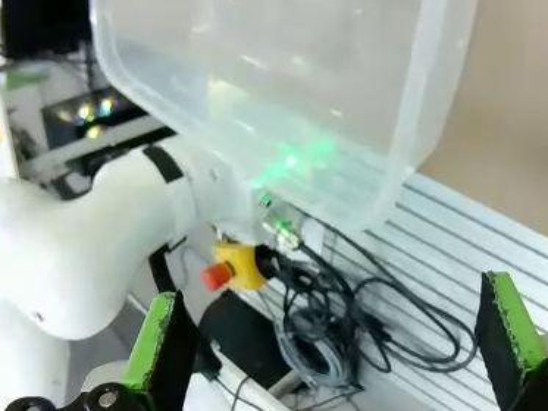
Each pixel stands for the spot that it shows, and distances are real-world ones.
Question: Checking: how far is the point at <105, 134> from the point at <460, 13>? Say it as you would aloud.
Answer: One hundred seventy-four centimetres.

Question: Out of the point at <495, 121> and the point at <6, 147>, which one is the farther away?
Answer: The point at <6, 147>.

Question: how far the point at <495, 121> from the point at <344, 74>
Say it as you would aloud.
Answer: Thirteen centimetres.

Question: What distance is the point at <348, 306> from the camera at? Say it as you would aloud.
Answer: Seventy centimetres.

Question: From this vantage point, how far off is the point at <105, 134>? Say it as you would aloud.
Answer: One hundred eighty-seven centimetres.

